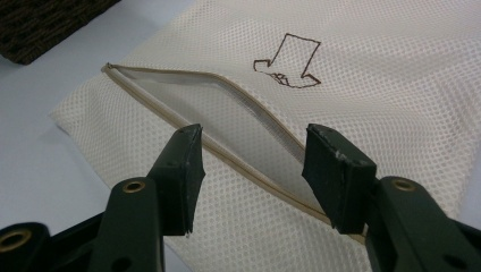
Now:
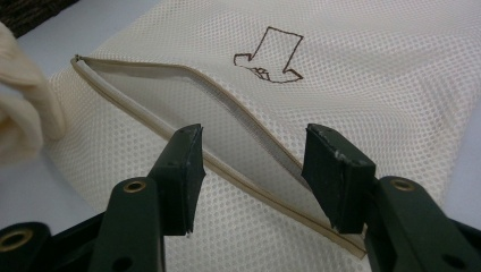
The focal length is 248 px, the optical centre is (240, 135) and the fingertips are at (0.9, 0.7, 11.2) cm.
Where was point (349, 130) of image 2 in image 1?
[368, 133]
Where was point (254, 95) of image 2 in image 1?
[276, 100]
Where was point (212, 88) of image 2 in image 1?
[239, 94]
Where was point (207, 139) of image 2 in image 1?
[230, 142]
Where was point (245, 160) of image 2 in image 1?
[267, 161]
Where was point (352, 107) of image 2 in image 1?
[369, 110]
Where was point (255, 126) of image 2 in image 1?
[279, 130]
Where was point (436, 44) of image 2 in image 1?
[453, 48]
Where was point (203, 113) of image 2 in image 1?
[229, 116]
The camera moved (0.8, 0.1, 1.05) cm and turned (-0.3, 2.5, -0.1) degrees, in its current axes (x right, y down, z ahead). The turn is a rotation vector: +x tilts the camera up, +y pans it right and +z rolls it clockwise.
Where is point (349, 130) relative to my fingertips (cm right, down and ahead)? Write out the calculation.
In image 1: (368, 133)
Lens distortion: small
Corrected for the turn = (368, 133) rotated by (0.3, -2.5, 0.1) degrees = (355, 132)
Shift in x = 355 − 349 = 6 px, too small to triangulate
Depth ≈ 15.9 cm
Right of the camera = (x − centre x) × depth / focal length = (349 − 240) × 15.9 / 248 = 7.0 cm
Down from the camera = (y − centre y) × depth / focal length = (130 − 135) × 15.9 / 248 = -0.3 cm
From the fingertips = (right, down, depth) − fingertips = (7.0, -0.3, 15.9) − (0.9, 0.7, 11.2) = (6.1, -1.0, 4.7) cm
Would the fingertips close on that exact spot? no
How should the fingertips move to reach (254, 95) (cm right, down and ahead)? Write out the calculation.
In image 1: (276, 100)
Lens distortion: small
Corrected for the turn = (276, 100) rotated by (0.3, -2.5, 0.1) degrees = (265, 99)
Shift in x = 265 − 254 = 11 px
Pixels from centre = 265 − 240 = 25 px
Depth = (focal length × move right − pixels from centre × move ahead) / shift = (248 × 0.8 − 25 × 1.05) / 11 = (198.4 − 26.25) / 11 = 172.15 / 11 = 15.7 cm
Right of the camera = (x − centre x) × depth / focal length = (254 − 240) × 15.7 / 248 = 0.9 cm
Down from the camera = (y − centre y) × depth / focal length = (95 − 135) × 15.7 / 248 = -2.5 cm
From the fingertips = (right, down, depth) − fingertips = (0.9, -2.5, 15.7) − (0.9, 0.7, 11.2) = (0.0, -3.2, 4.5) cm
Would the fingertips close on that exact spot? no
